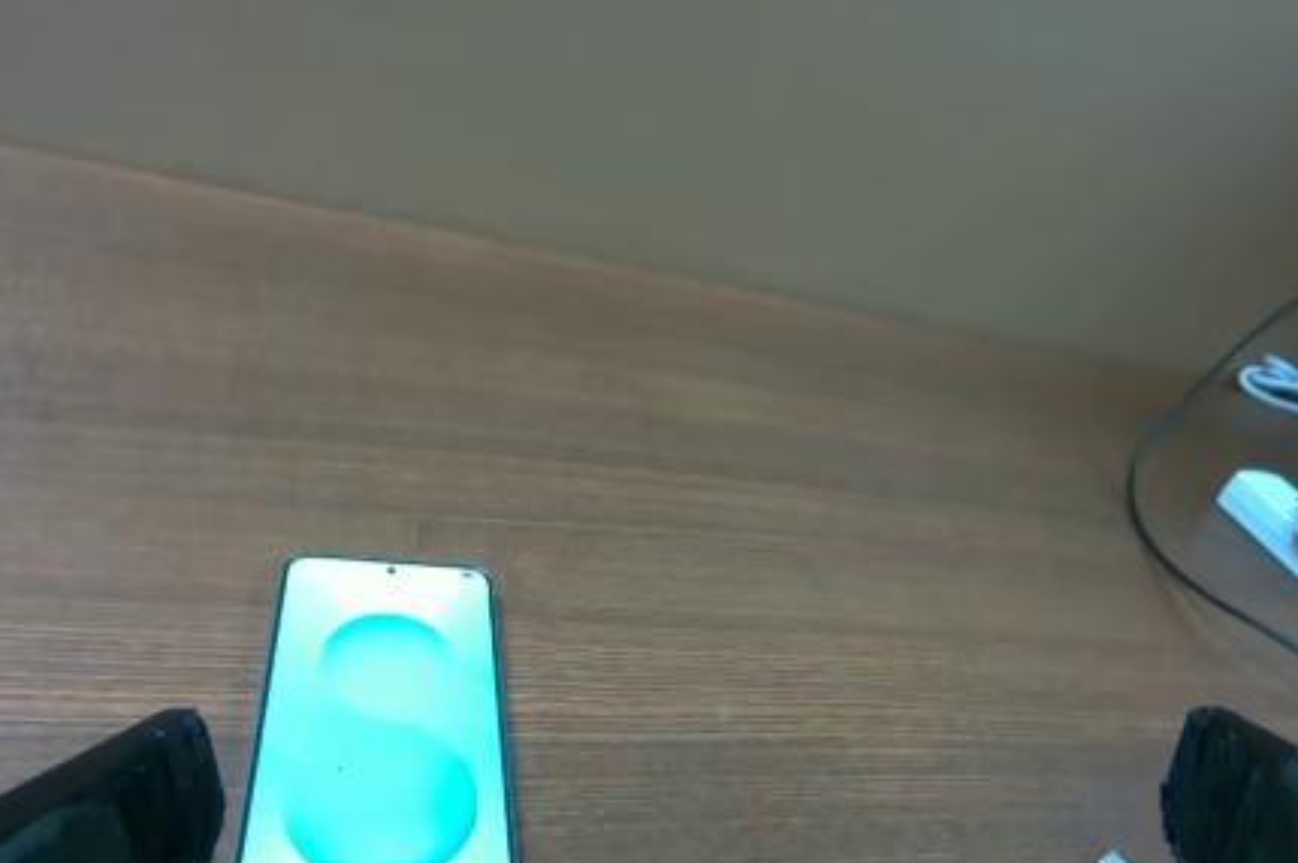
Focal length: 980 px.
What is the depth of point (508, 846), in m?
0.264
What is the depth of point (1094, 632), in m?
0.458
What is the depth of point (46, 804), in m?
0.071
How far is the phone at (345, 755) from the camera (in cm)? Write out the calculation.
Real span ≈ 6.8 cm
Endpoints: (255, 755), (505, 755)
Apparent span = 505 - 255 = 250 px
Distance from the camera = focal length · real span / apparent span = 980 · 6.8 / 250 = 26.7 cm
